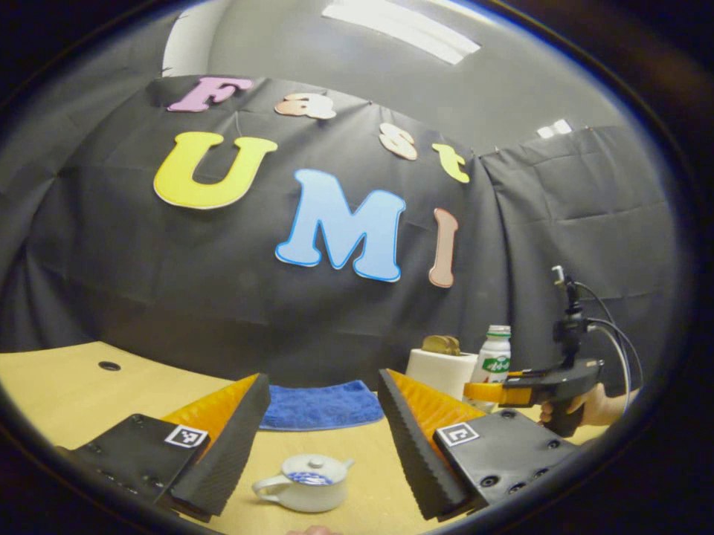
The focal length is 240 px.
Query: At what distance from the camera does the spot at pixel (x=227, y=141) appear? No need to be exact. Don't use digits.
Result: five hundred fifty-three millimetres
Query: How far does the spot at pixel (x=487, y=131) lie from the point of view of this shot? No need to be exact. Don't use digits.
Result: one thousand one hundred seventy-one millimetres
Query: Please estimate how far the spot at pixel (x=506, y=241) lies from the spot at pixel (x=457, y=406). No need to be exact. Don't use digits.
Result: one thousand one hundred twenty-four millimetres
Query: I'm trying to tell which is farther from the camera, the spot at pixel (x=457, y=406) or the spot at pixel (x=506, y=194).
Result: the spot at pixel (x=506, y=194)
